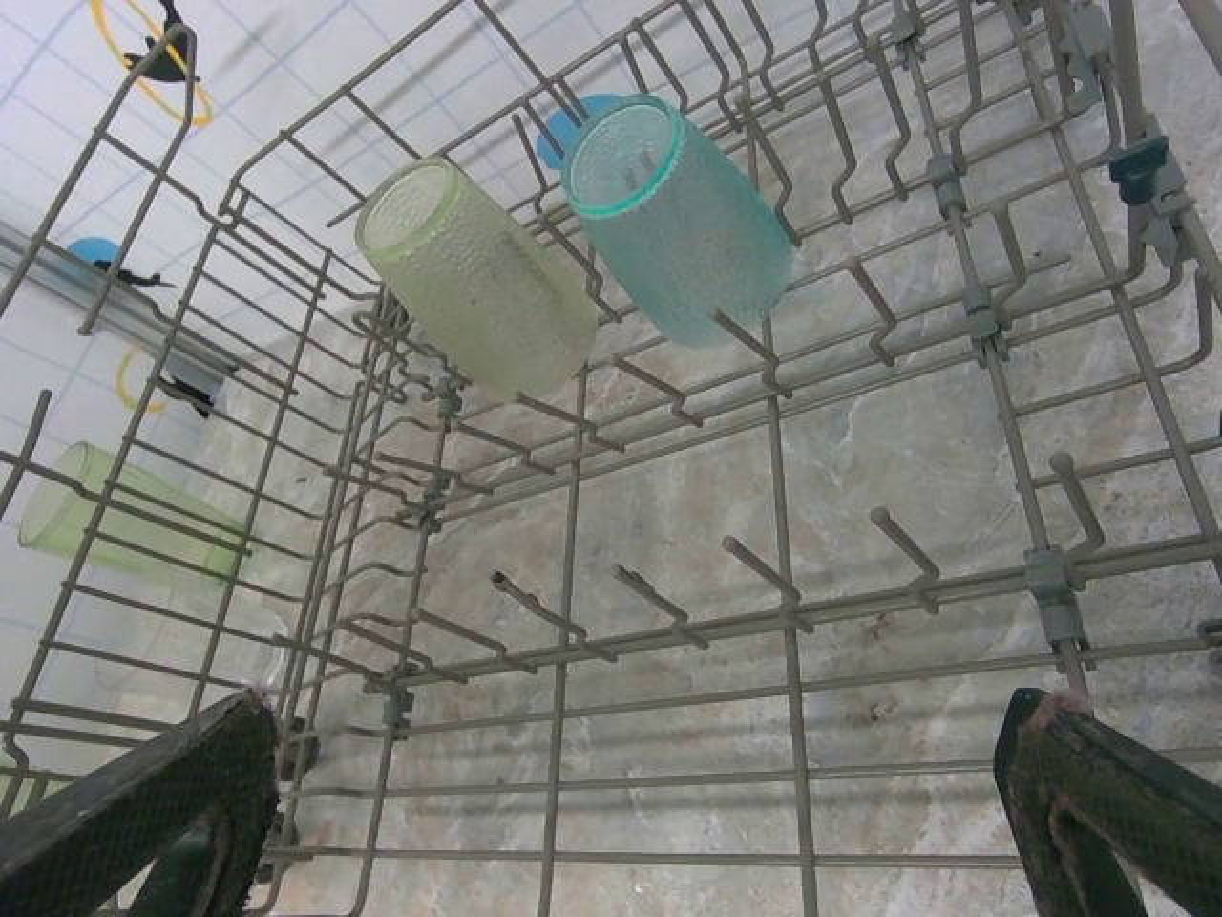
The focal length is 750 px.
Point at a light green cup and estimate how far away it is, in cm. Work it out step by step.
Pixel: (478, 277)
Endpoints: (381, 186), (571, 377)
Span in pixels = sqrt((571 - 381)^2 + (377 - 186)^2) = 269 px
Real span: about 12.9 cm
Distance from the camera = focal length * real span / span in pixels = 750 * 12.9 / 269 = 36.0 cm
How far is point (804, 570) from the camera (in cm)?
32.2
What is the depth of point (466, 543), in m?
0.459
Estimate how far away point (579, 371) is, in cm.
40.4
